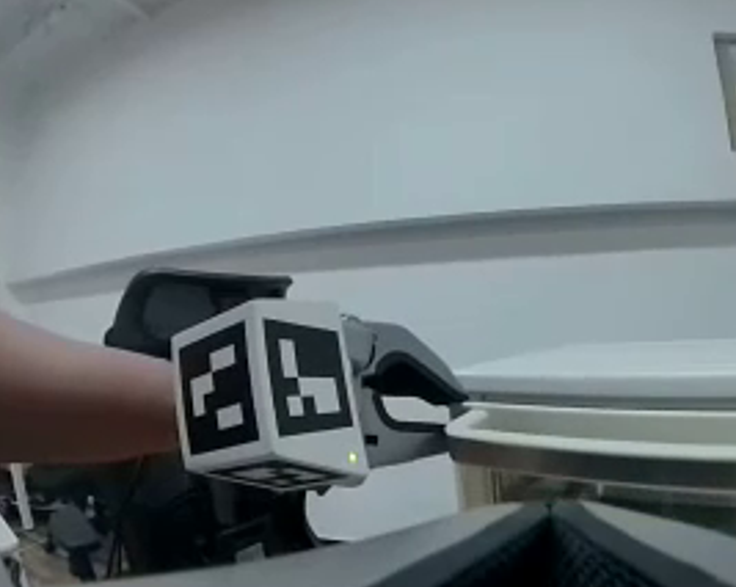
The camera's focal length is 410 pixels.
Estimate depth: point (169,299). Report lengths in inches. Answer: About 31.1 inches.
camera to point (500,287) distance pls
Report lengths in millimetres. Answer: About 1590 millimetres.
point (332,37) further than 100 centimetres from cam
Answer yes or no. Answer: Yes.
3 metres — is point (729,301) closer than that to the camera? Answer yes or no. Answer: Yes.
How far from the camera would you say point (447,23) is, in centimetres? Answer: About 163.7 centimetres.
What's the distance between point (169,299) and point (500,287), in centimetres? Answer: About 118.1 centimetres.
